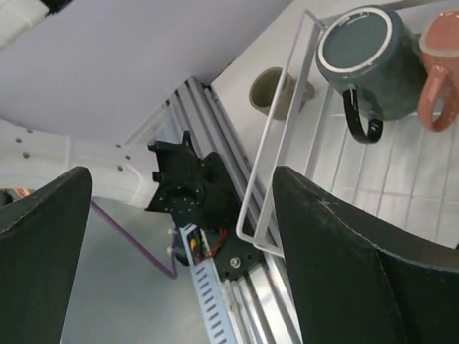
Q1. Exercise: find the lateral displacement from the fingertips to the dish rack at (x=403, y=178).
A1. Right 8.8 inches.

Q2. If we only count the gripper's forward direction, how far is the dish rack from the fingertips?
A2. About 5.1 inches.

